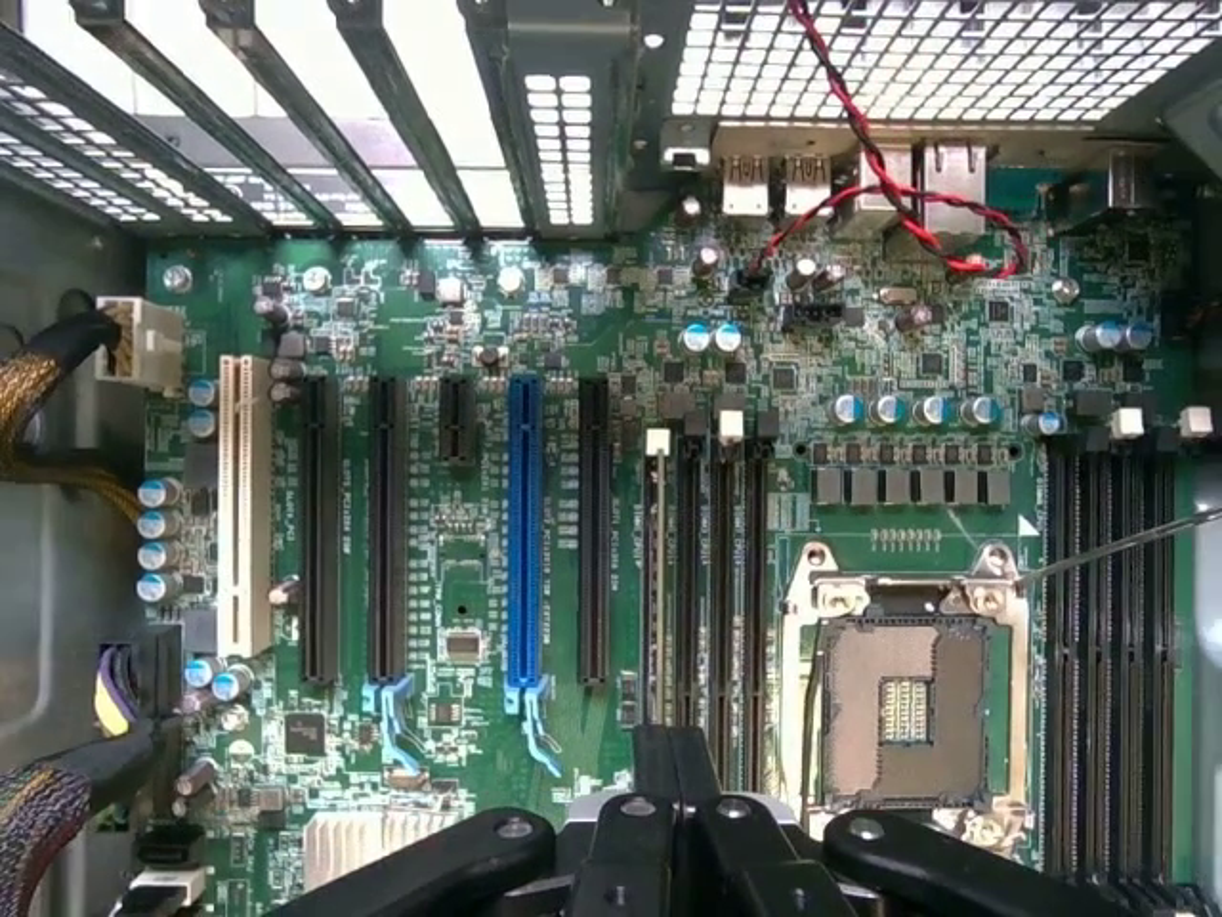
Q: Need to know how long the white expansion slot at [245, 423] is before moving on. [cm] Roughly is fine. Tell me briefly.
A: About 8 cm.
